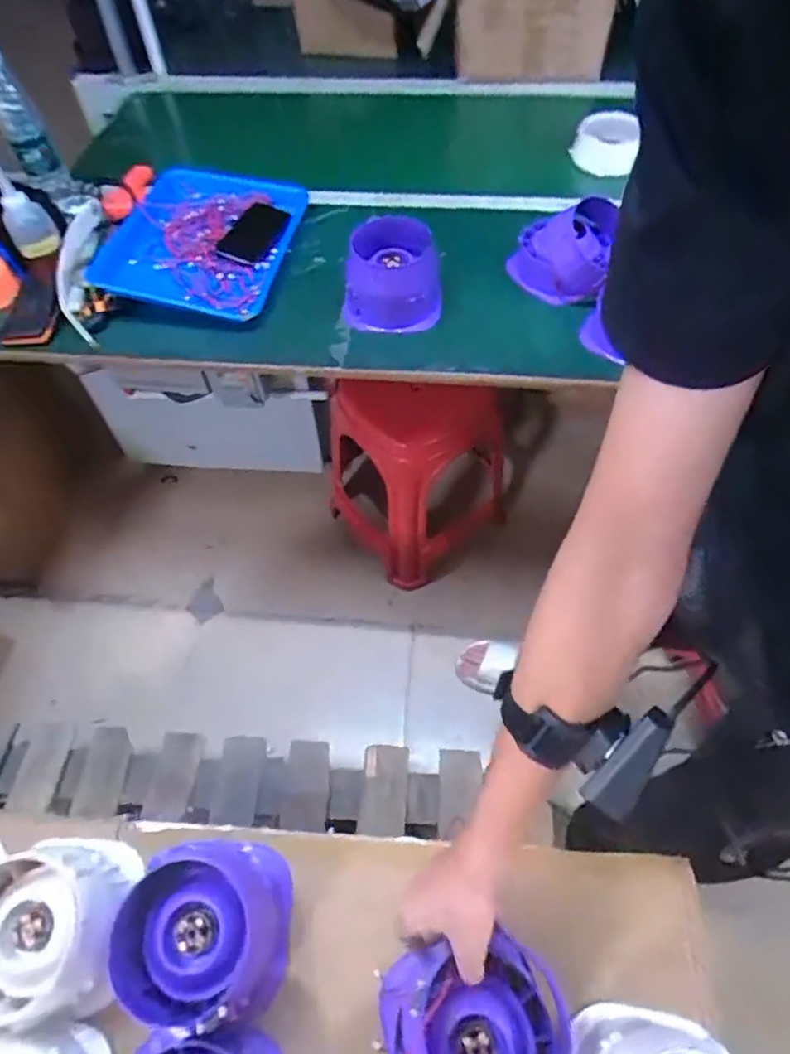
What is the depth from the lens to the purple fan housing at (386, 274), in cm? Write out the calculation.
Edge pixels: (390, 214), (390, 334)
Physical size parallel to the image plane: about 16.7 cm
Size in the image = 334 - 214 = 120 px
Focal length: about 610 px
Distance = focal length * physical size / size in the image = 610 * 16.7 / 120 = 84.9 cm
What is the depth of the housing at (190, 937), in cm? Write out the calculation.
Edge pixels: (198, 840), (198, 1037)
Physical size parallel to the image plane: about 16.9 cm
Size in the image = 1037 - 840 = 197 px
Distance = focal length * physical size / size in the image = 610 * 16.9 / 197 = 52.3 cm
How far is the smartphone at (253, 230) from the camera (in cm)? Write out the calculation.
Edge pixels: (276, 207), (233, 262)
Physical size parallel to the image plane: about 11.2 cm
Size in the image = sqrt((276 - 233)^2 + (262 - 207)^2) = 70 px
Distance = focal length * physical size / size in the image = 610 * 11.2 / 70 = 97.6 cm
